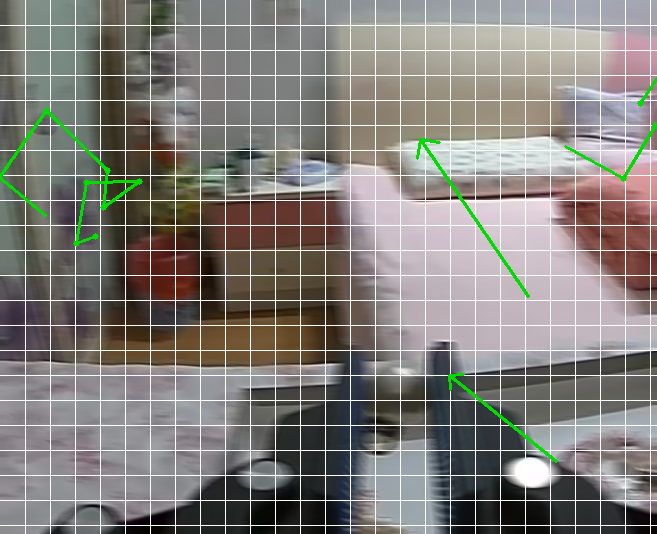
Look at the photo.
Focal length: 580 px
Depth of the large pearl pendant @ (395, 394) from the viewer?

0.12 metres

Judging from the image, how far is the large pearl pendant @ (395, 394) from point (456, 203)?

1.76 metres

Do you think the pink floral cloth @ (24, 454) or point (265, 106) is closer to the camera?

the pink floral cloth @ (24, 454)

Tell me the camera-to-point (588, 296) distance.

1.22 metres

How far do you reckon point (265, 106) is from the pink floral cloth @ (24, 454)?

2.01 metres

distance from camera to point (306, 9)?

2.09 metres

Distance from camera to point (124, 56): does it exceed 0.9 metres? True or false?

true

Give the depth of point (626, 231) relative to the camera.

1.26 metres

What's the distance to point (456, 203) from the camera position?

1.82 metres

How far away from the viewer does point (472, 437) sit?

0.09 metres

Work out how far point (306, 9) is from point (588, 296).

1.54 metres

